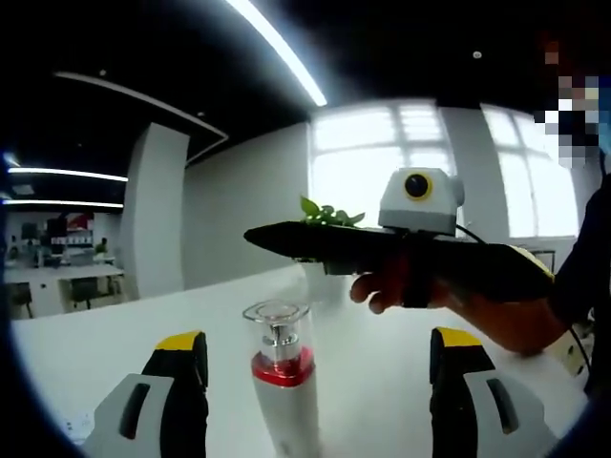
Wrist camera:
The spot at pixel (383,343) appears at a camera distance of 1 ft.
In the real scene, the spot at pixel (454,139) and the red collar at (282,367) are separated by 9 ft, point to point.
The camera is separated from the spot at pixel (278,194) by 8 ft.
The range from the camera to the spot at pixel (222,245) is 9 ft.
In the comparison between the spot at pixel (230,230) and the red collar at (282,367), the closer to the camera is the red collar at (282,367).
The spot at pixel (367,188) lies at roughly 7 ft from the camera.
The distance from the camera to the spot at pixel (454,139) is 6 ft.
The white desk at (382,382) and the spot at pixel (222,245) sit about 10 ft from each other.
